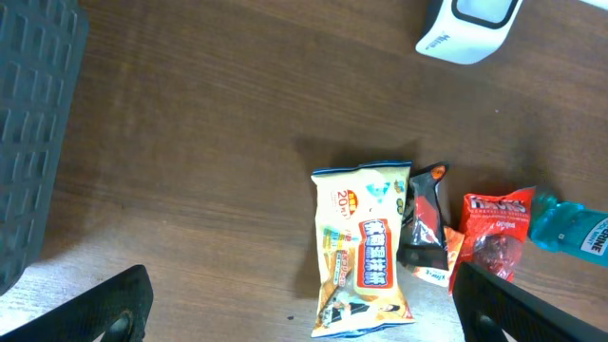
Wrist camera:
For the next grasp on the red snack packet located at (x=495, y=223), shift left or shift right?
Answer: Right.
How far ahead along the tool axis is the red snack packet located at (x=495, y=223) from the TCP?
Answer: ~260mm.
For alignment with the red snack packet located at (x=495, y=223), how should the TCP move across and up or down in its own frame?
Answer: Right 249mm; down 165mm.
